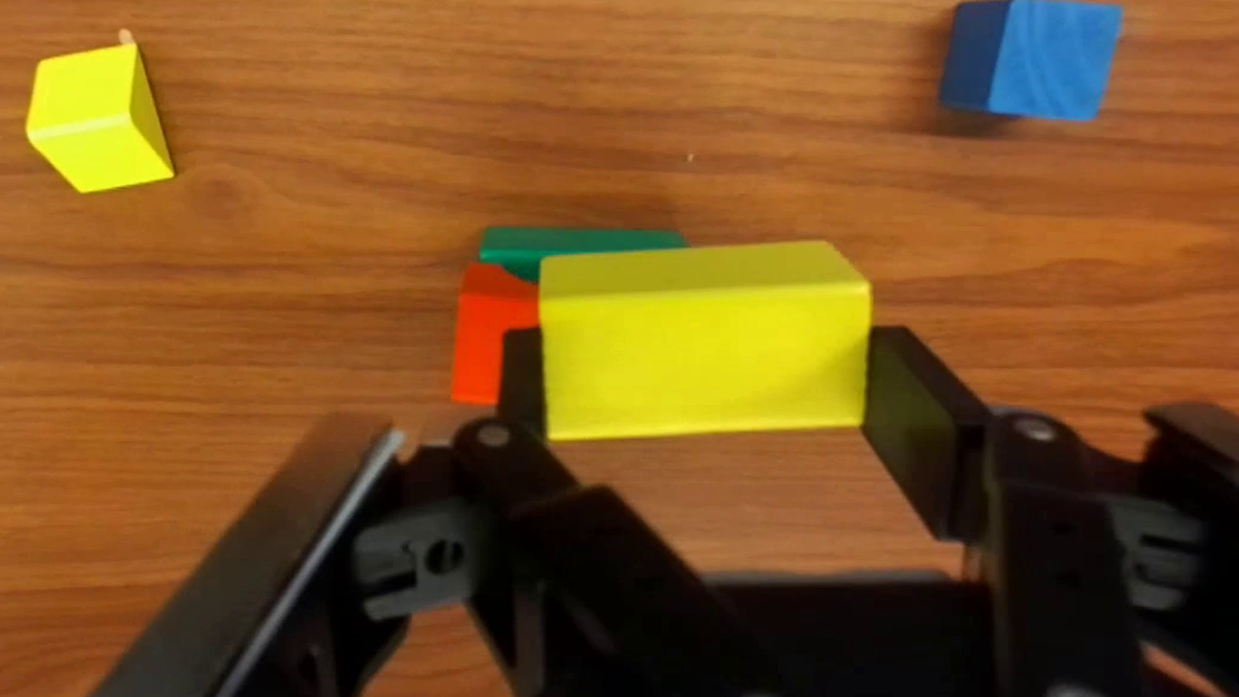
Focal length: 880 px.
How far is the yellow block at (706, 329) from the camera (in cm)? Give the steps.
Actual size ≈ 3.7 cm
Opposite edges: (702, 247), (711, 431)
Apparent size = √((711 - 702)² + (431 - 247)²) = 184 px
Depth = focal length × actual size / apparent size = 880 × 3.7 / 184 = 17.7 cm
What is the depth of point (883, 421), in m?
0.158
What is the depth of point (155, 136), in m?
0.256
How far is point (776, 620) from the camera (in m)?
0.090
